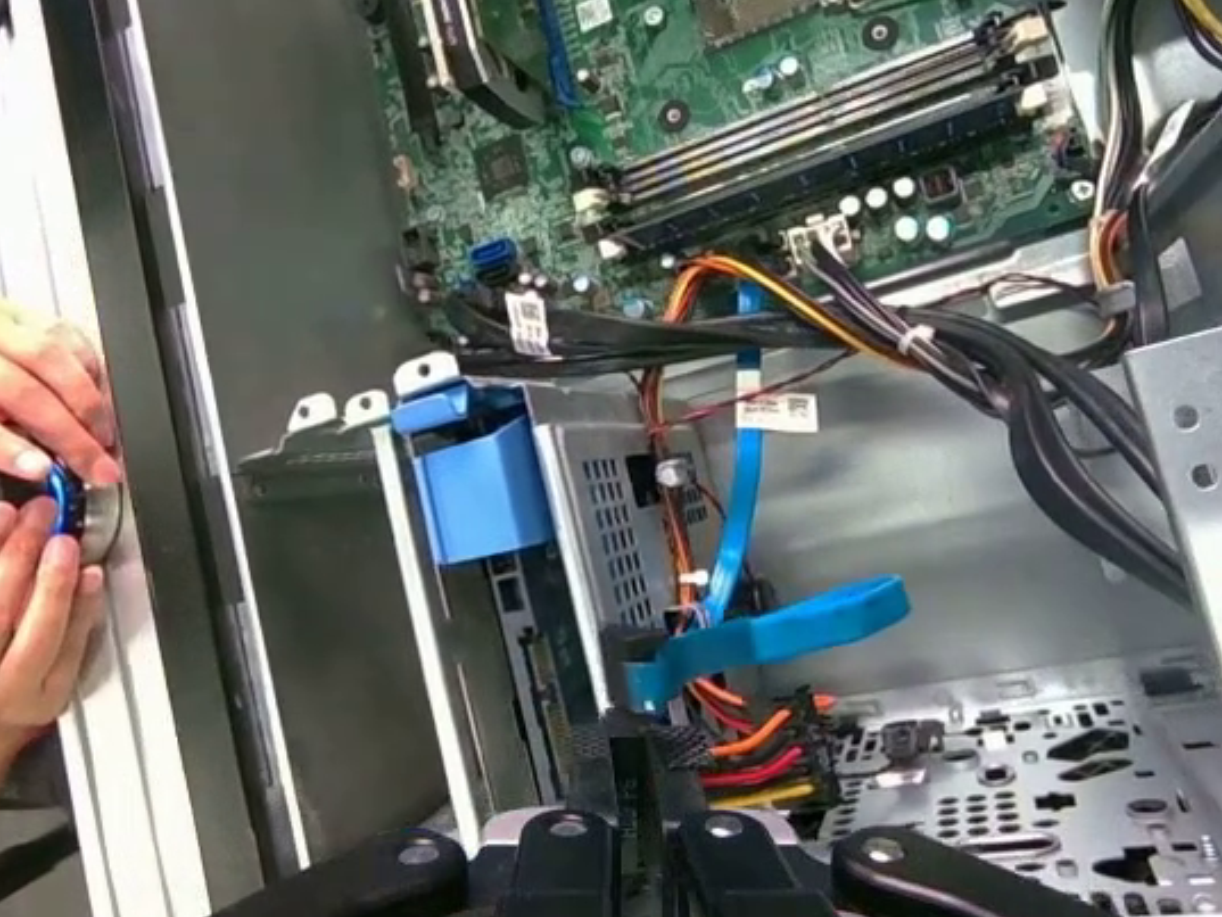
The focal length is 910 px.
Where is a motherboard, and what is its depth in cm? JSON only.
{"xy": [647, 67], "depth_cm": 33.7}
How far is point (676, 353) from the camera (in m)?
0.27
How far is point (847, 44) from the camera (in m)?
0.31
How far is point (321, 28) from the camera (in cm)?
35.2
